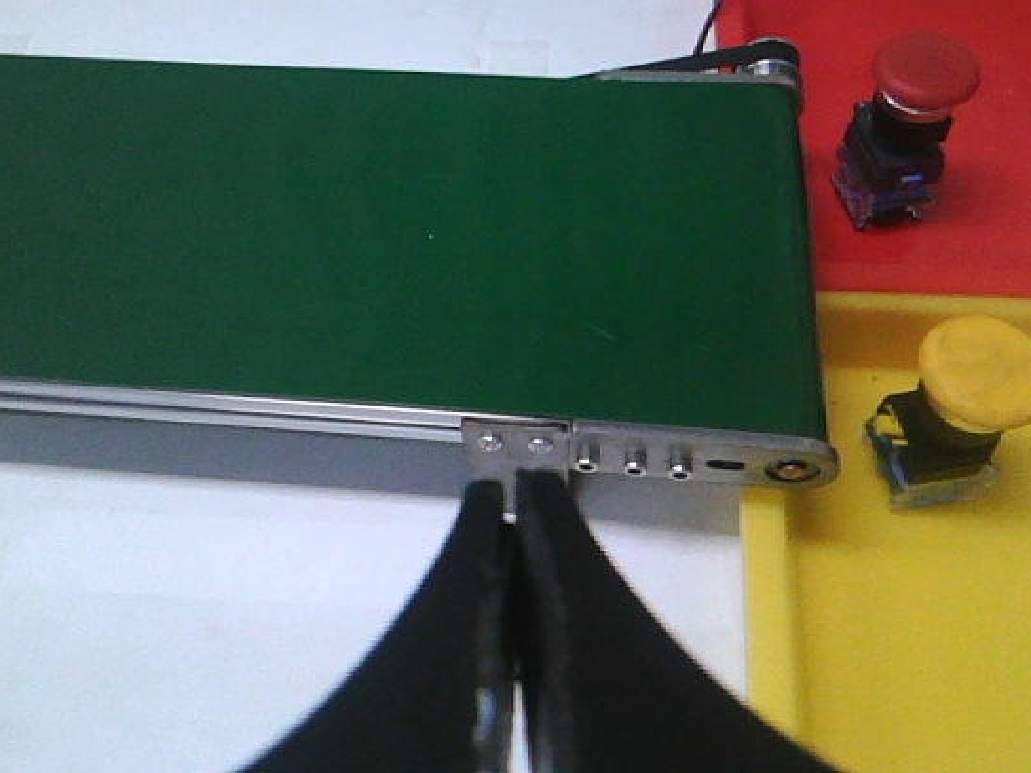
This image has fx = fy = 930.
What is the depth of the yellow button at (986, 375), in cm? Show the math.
True size: about 3.6 cm
Opposite edges: (986, 318), (986, 432)
Apparent size = 432 - 318 = 114 px
Distance = focal length * true size / apparent size = 930 * 3.6 / 114 = 29.4 cm
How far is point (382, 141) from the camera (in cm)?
35.9
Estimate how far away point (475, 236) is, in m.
0.331
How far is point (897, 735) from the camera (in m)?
0.295
